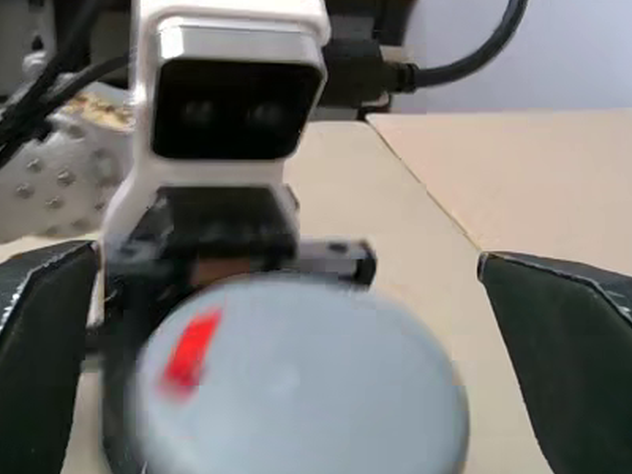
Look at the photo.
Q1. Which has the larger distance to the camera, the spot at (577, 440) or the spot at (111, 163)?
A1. spot at (111, 163)

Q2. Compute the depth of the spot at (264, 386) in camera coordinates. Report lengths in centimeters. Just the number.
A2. 9.1

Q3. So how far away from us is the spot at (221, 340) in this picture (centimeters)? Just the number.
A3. 9.7

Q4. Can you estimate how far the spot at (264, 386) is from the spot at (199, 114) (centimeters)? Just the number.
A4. 8.4

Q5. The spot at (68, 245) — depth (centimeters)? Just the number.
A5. 8.9

